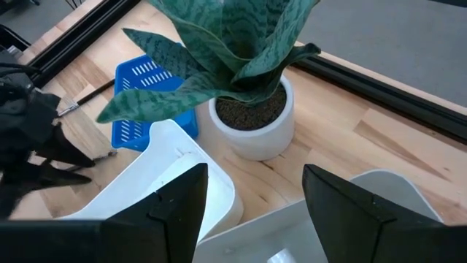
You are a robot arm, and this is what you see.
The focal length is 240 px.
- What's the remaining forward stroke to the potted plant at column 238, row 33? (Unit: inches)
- 4.5 inches
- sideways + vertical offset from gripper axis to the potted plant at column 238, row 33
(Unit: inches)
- left: 0.3 inches; up: 2.5 inches
